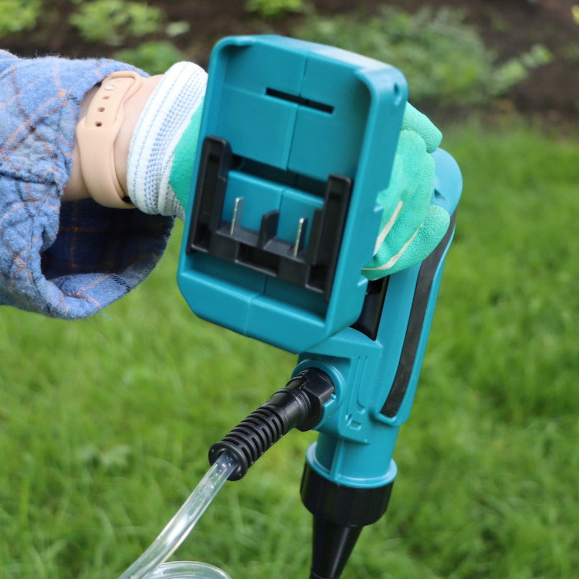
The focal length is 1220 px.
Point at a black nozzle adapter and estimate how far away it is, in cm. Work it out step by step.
Location: (277, 419)
Opposite edges: (210, 463), (330, 378)
Span in pixels = √((330 − 210)² + (463 − 378)²) = 147 px
Actual span ≈ 6.3 cm
Distance from the camera = focal length × actual span ÷ span in pixels = 1220 × 6.3 ÷ 147 = 52.3 cm
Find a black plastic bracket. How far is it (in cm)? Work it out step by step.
Location: (265, 238)
Opposite edges: (195, 196), (337, 258)
Span in pixels = √((337 − 195)² + (258 − 196)²) = 155 px
Actual span ≈ 6.0 cm
Distance from the camera = focal length × actual span ÷ span in pixels = 1220 × 6.0 ÷ 155 = 47.2 cm
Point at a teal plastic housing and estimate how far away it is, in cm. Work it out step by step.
Location: (288, 188)
Opposite edges: (262, 338), (314, 44)
Span in pixels = √((314 − 262)² + (338 − 44)²) = 299 px
Actual span ≈ 11.4 cm
Distance from the camera = focal length × actual span ÷ span in pixels = 1220 × 11.4 ÷ 299 = 46.5 cm
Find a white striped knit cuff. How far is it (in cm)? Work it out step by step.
Location: (162, 139)
Opposite edges: (142, 210), (184, 62)
Span in pixels = √((184 − 142)² + (210 − 62)²) = 154 px
Actual span ≈ 6.7 cm
Distance from the camera = focal length × actual span ÷ span in pixels = 1220 × 6.7 ÷ 154 = 53.1 cm
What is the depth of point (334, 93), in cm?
45.2
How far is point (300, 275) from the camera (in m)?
0.47
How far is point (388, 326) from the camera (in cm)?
56.6
